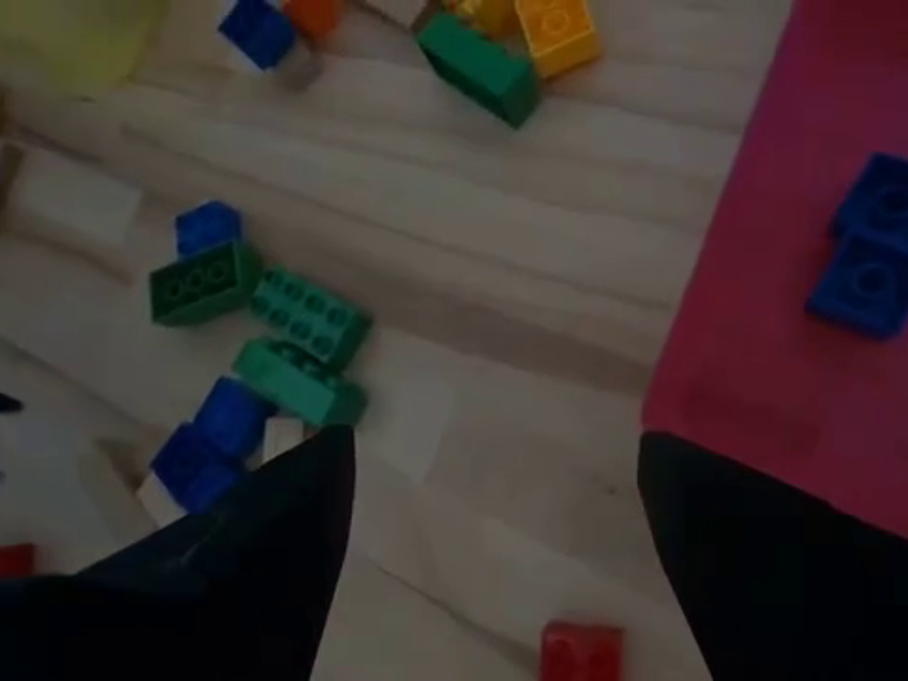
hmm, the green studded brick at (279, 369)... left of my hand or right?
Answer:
Left
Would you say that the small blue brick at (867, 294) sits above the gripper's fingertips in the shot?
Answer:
Yes
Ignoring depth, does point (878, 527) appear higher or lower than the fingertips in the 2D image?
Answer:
Lower
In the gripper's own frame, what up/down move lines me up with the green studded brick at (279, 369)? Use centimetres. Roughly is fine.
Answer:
Down by 7 centimetres
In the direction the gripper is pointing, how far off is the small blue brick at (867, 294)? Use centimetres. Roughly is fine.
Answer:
Around 14 centimetres
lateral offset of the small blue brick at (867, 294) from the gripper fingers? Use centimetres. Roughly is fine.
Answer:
Right by 15 centimetres
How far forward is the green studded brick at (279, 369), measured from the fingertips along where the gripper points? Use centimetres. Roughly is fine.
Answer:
Around 19 centimetres
